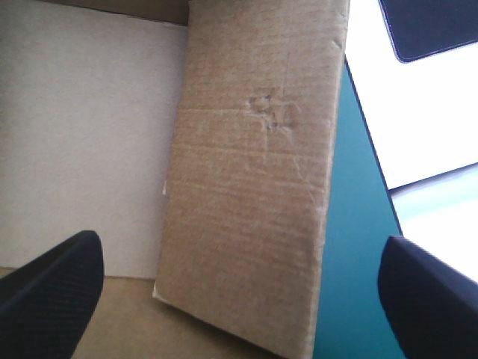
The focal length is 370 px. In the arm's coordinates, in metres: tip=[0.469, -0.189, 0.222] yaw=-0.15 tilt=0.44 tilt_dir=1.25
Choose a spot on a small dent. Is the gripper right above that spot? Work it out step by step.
Small dent: pixel (272, 112)
Spot straight below the gripper: (229, 233)
Gap right in the picture ~ 0.021 m
Gap up in the picture ~ 0.063 m
Picture right, in the arm's axes = (cos(yaw), sin(yaw)) = (cos(-0.15), sin(-0.15)) = (0.989, -0.149)
Picture up, in the arm's axes = (-sin(yaw), cos(yaw)) = (0.149, 0.989)
Move = gap right * picture right + gap up * picture up = 0.021 * (0.989, -0.149) + 0.063 * (0.149, 0.989) = (0.030, 0.059) m
Goal = tip + move = (0.469, -0.189) + (0.030, 0.059) = (0.499, -0.130) m
Distance to move = sqrt(0.030**2 + 0.059**2) = 0.066 m
Lined up (within 0.02 m)? 0.066 >= 0.02, so no
